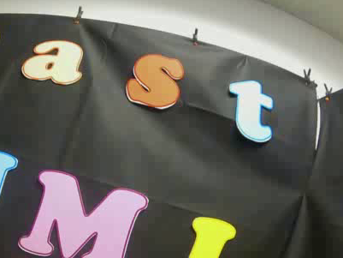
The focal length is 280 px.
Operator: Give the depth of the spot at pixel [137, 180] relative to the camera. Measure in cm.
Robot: 84.1 cm
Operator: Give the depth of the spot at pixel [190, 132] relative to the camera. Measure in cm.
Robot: 94.9 cm
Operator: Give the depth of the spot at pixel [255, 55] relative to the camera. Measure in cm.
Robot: 120.0 cm
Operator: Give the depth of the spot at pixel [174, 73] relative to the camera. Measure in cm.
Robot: 103.7 cm
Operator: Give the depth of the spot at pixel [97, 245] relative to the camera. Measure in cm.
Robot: 73.0 cm
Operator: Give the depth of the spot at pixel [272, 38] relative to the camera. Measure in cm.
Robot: 129.2 cm
